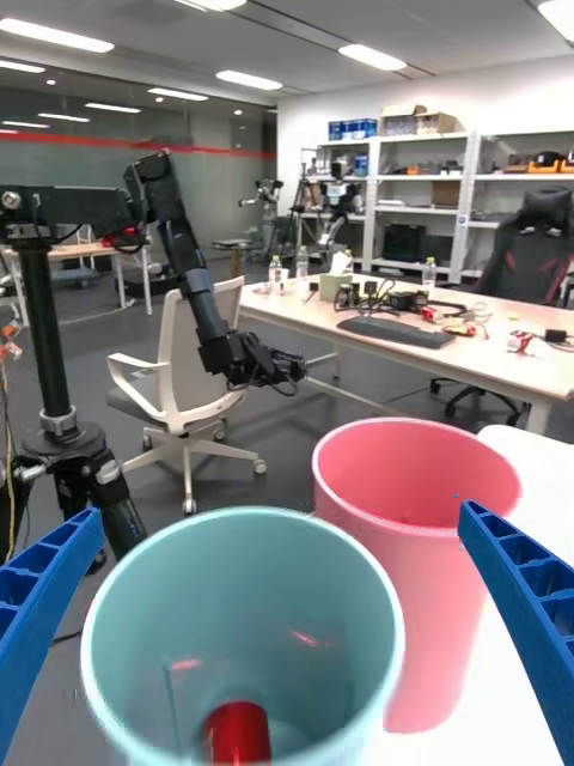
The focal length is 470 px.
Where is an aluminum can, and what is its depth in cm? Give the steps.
Location: (237, 733)
Edges: (203, 736), (269, 730)
Apparent span = √((269 - 203)² + (736 - 730)²) = 66 px
True span ≈ 4.4 cm
Depth = focal length · true span / apparent span = 470 · 4.4 / 66 = 31.3 cm
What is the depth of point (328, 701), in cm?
31.4
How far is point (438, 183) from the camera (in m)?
6.68
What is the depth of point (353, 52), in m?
5.61
